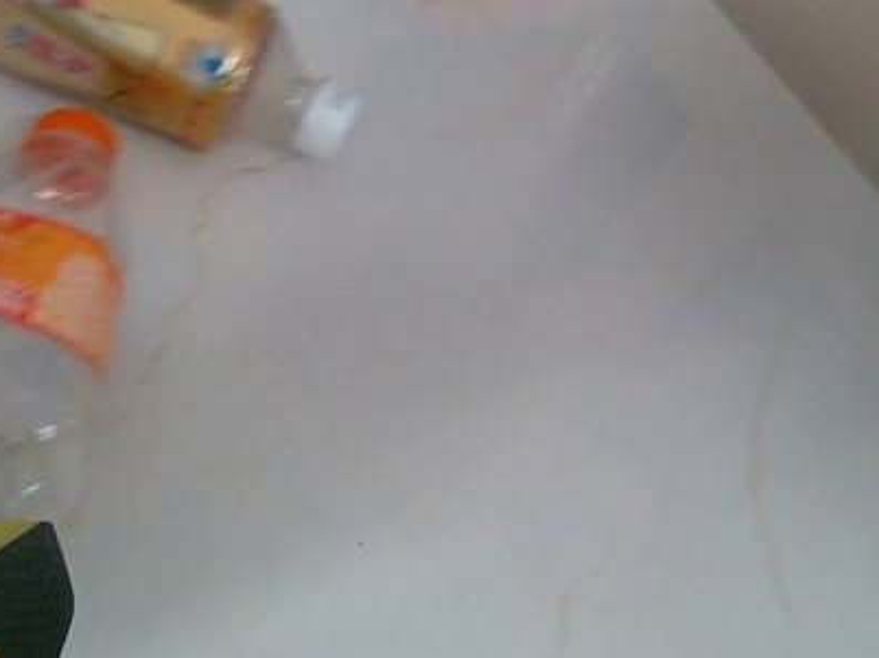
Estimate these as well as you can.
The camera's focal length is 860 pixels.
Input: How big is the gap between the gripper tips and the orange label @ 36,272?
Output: 0.19 metres.
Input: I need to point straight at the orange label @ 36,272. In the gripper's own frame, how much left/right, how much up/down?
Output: Left by 0.12 metres, down by 0.04 metres.
